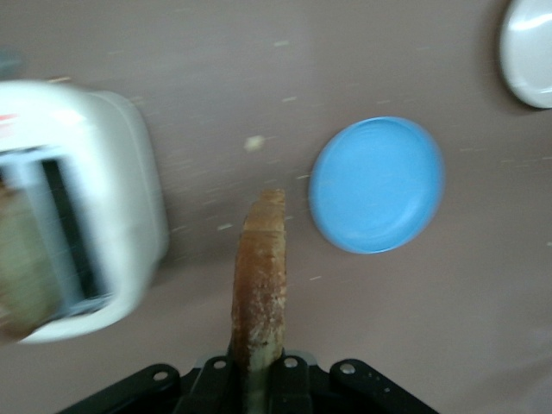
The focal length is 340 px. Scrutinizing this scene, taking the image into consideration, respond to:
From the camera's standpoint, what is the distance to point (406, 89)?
0.477 metres

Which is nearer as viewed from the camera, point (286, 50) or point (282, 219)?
point (282, 219)

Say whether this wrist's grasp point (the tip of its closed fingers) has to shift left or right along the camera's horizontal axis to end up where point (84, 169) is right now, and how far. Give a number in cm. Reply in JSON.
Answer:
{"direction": "left", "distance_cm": 14.8}

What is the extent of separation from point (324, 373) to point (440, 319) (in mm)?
571

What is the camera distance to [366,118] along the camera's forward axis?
0.475 metres

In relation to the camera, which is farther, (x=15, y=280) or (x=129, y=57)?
(x=129, y=57)

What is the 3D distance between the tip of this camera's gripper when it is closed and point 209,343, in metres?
0.388

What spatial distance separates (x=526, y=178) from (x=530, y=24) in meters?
0.234

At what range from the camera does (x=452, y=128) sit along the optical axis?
19.95 inches

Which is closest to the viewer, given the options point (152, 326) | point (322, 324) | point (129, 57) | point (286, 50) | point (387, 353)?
point (129, 57)

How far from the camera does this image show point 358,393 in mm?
99

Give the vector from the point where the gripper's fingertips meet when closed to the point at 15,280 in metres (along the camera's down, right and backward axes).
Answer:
(-0.012, -0.180, -0.075)

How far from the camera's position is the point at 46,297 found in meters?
0.277

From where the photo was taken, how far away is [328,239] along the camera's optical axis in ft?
1.671

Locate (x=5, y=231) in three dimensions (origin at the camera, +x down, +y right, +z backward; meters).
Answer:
(0.015, -0.196, -0.238)

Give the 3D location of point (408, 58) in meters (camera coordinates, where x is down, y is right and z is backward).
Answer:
(-0.214, 0.182, -0.466)

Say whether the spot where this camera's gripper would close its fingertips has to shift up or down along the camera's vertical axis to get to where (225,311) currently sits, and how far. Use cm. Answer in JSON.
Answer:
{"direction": "down", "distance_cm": 9.0}

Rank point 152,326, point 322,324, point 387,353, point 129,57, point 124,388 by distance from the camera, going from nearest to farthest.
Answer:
point 124,388 → point 129,57 → point 152,326 → point 322,324 → point 387,353

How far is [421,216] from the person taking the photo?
0.515 m

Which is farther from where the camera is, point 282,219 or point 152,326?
point 152,326

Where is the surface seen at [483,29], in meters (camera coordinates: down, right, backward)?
(-0.261, 0.294, -0.477)

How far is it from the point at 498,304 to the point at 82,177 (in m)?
0.691

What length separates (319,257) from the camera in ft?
1.687

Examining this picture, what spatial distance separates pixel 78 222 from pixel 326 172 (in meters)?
0.311

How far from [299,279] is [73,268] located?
31.1 centimetres

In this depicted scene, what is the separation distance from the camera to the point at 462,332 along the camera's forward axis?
61.1 centimetres

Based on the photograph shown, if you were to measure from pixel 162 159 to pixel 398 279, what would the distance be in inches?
16.17
